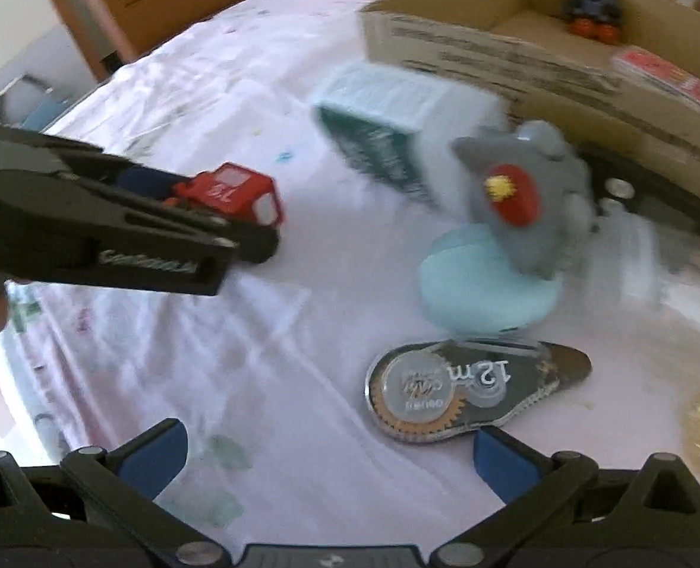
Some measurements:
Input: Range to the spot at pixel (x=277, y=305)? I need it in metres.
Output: 0.193 metres
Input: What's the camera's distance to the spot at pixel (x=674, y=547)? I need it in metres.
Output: 0.045 metres
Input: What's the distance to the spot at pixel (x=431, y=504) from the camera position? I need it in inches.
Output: 5.4 inches
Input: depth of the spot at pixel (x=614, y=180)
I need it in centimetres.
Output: 16.2 centimetres
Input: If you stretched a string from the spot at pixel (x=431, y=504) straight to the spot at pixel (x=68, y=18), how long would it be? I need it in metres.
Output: 1.754 metres
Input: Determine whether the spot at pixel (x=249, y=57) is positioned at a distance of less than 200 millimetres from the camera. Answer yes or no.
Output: No
